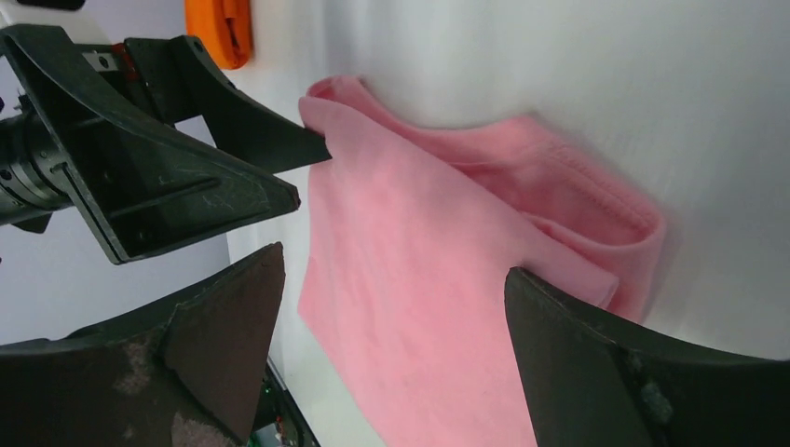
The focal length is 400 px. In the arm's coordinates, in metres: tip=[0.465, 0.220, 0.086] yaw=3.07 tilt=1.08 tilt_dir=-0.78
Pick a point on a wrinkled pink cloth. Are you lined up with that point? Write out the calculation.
Wrinkled pink cloth: at (445, 205)
Where the gripper would land if it went straight down: (473, 248)
Offset right in the image: about -0.019 m
Offset up in the image: about 0.016 m
Image right, in the arm's axes = (cos(yaw), sin(yaw)) = (cos(3.07), sin(3.07)) = (-0.997, 0.072)
Image up, in the arm's axes = (-sin(yaw), cos(yaw)) = (-0.072, -0.997)
Move = offset right * image right + offset up * image up = -0.019 * (-0.997, 0.072) + 0.016 * (-0.072, -0.997) = (0.018, -0.017) m
New position = tip + move = (0.465, 0.220) + (0.018, -0.017) = (0.483, 0.203) m
Distance to move = sqrt(0.018^2 + (-0.017)^2) = 0.025 m
Lined up (within 0.02 m)? 0.025 >= 0.02, so no
